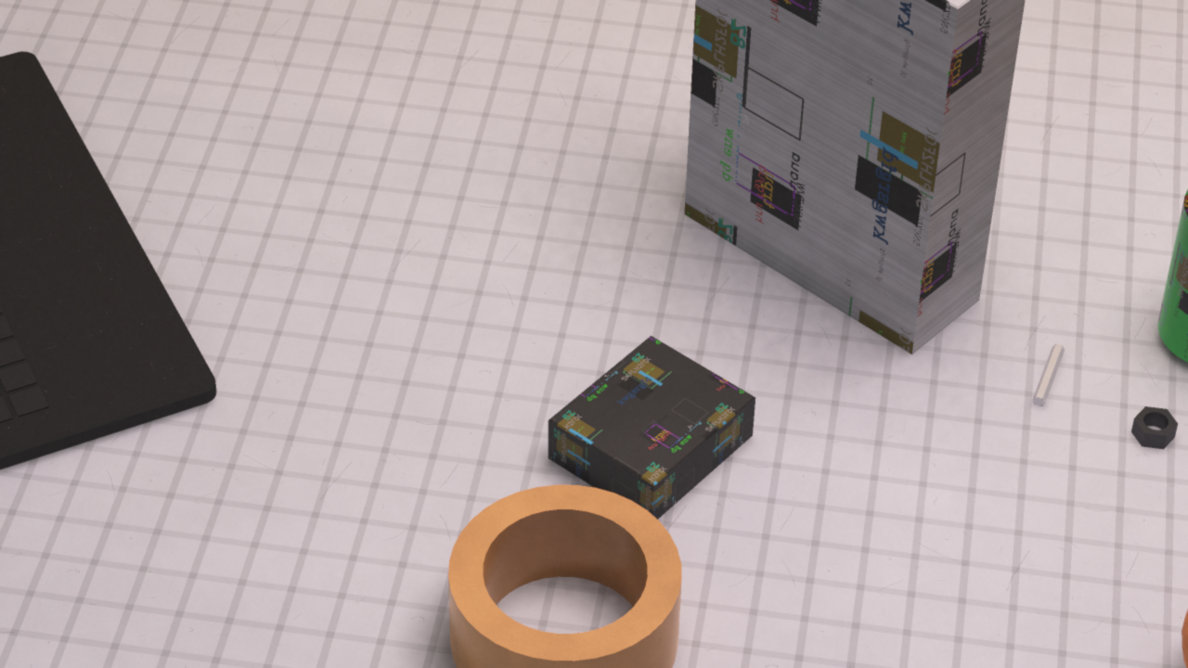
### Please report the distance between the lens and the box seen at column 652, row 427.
1.39 m

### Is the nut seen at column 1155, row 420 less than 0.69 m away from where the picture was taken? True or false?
False

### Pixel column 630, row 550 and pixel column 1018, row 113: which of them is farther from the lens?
Pixel column 1018, row 113

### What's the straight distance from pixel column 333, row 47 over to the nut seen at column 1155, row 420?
0.53 m

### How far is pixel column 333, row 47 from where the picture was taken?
1.65 m

